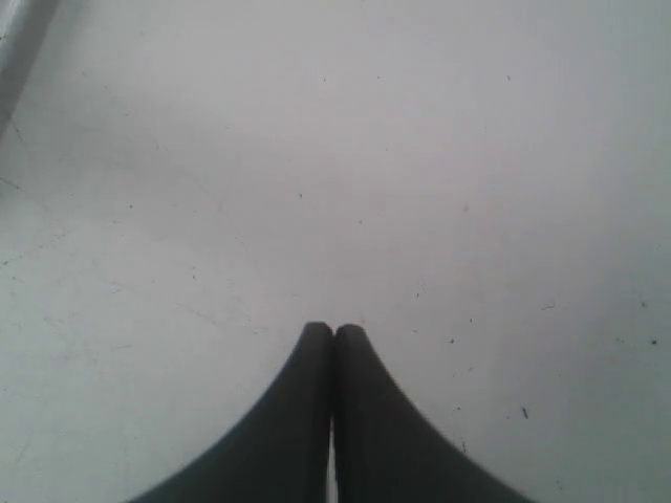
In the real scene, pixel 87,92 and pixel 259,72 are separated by 92 millimetres, point to point.
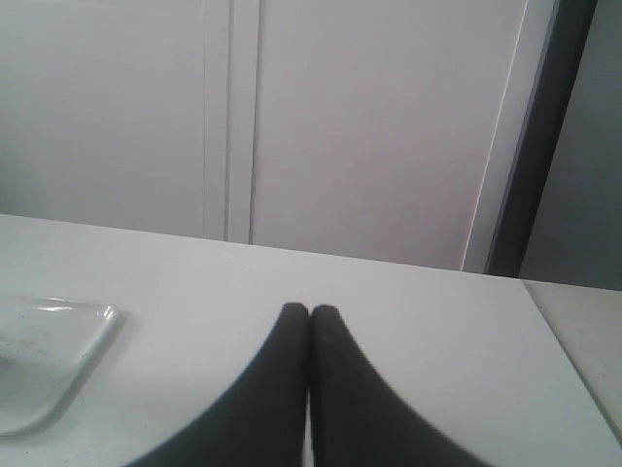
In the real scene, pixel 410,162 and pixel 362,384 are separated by 1092 millimetres, point to point.
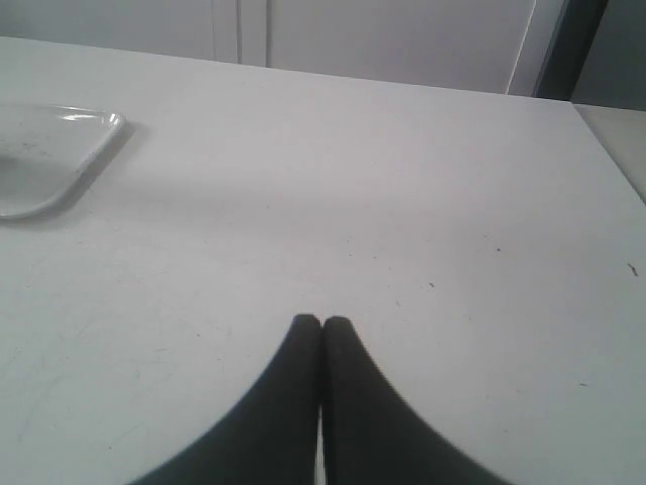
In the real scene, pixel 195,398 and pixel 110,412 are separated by 44 millimetres, point to point.
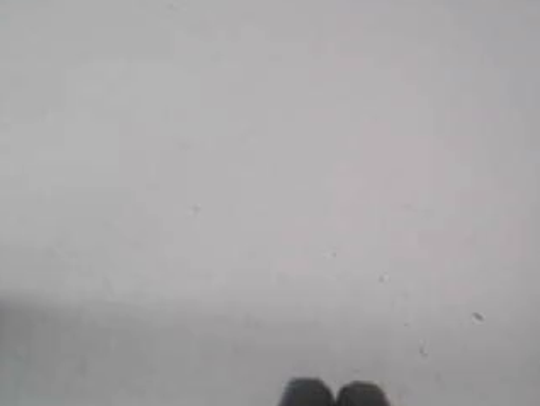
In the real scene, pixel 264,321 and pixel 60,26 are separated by 349 millimetres, point to point.
